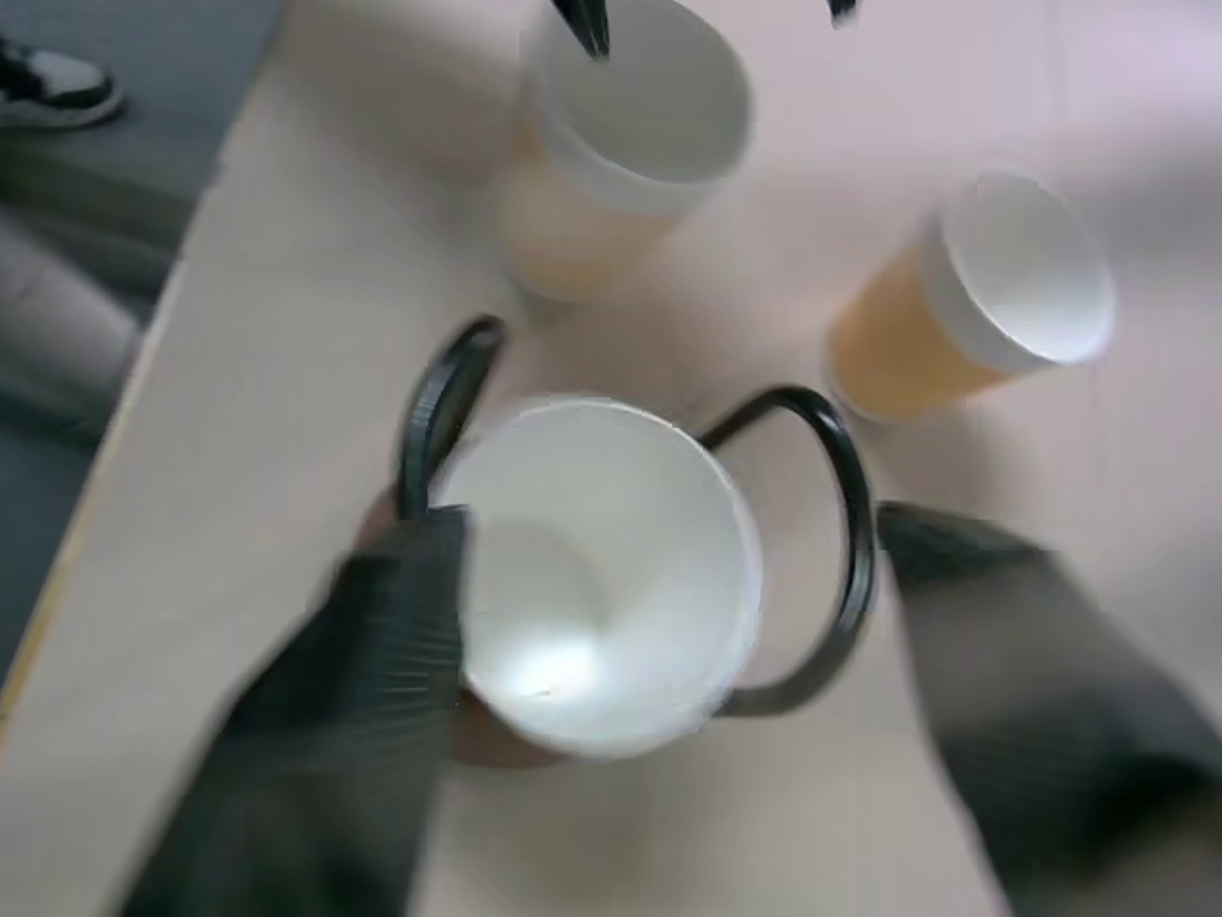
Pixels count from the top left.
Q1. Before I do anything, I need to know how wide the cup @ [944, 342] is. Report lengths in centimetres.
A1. 6.4 cm

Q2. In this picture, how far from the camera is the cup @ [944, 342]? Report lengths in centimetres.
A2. 26.5 cm

